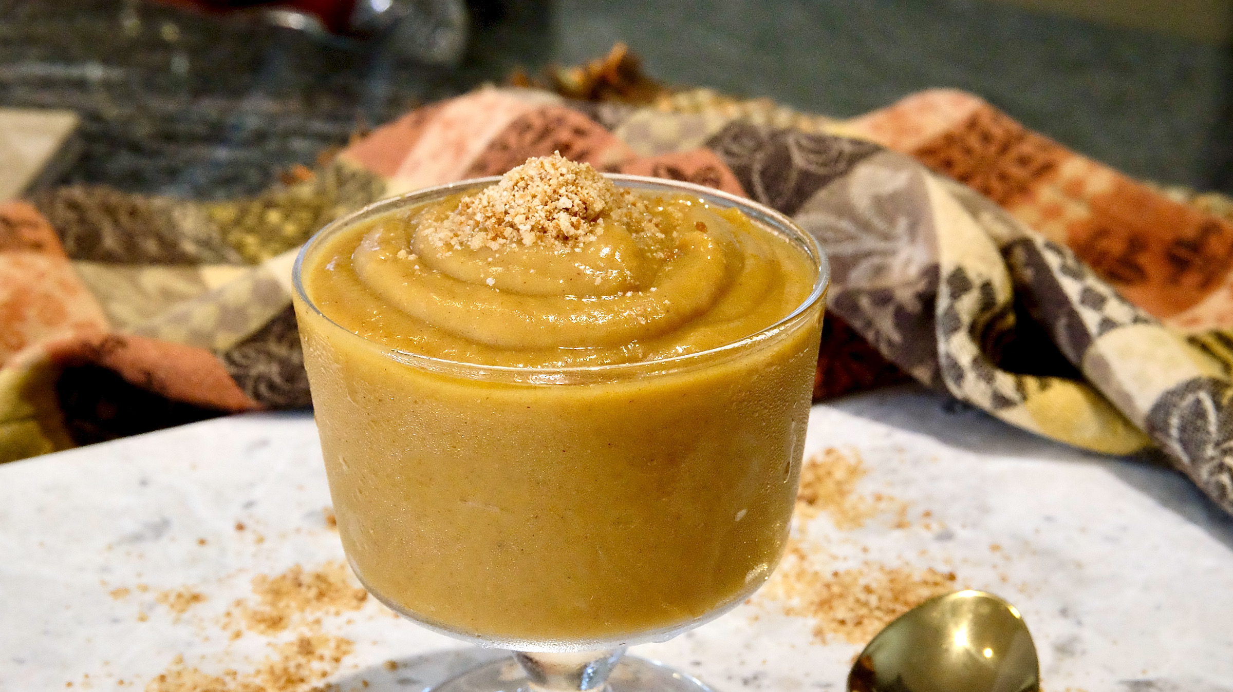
Depth to the glass stem, please. [millimeters] -> 311
Depth to the swirled pudding top, please. [millimeters] -> 262
Depth to the golden-brown pudding at (x=559, y=402), please. [millimeters] -> 247
Depth to pixel (x=627, y=272), please. [millimeters] -> 265
Depth to pixel (x=22, y=266), please. [millimeters] -> 444
Depth to pixel (x=85, y=237), please. [millimeters] -> 466
Distance of pixel (x=85, y=237) relative to pixel (x=22, y=266), in millimeters? -> 26
Distance of pixel (x=423, y=323) from the lens, in millimeters? -> 260
